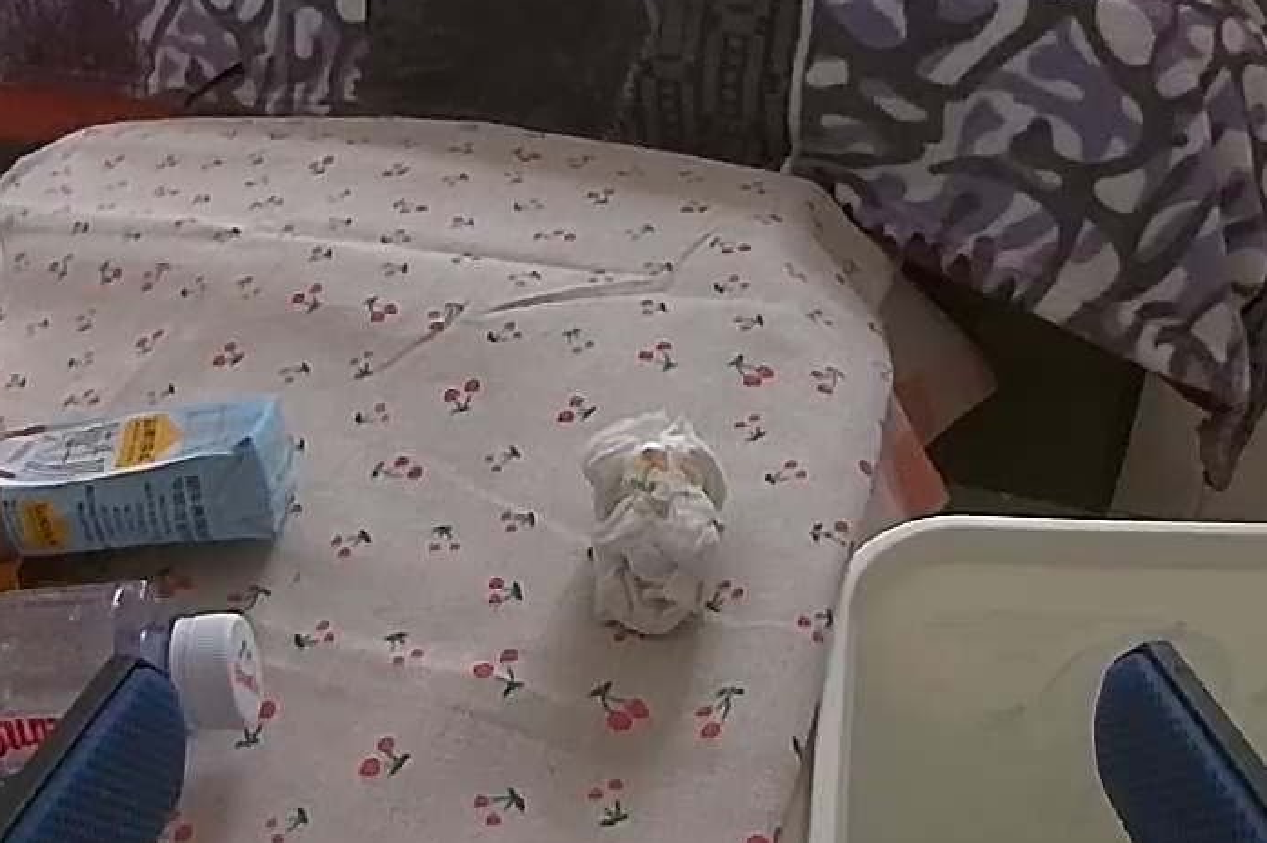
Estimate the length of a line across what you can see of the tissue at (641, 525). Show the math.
Physical size ≈ 3.8 cm
Edges: (591, 530), (725, 519)
Size in the image = sqrt((725 - 591)^2 + (530 - 519)^2) = 134 px
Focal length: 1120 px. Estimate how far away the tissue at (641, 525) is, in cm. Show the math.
Depth = focal length * physical size / size in the image = 1120 * 3.8 / 134 = 31.8 cm
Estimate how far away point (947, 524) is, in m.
0.339
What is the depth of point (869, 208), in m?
0.566
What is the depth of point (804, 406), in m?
0.389
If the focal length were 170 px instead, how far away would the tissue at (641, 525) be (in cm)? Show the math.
Depth = focal length * physical size / size in the image = 170 * 3.8 / 134 = 4.8 cm
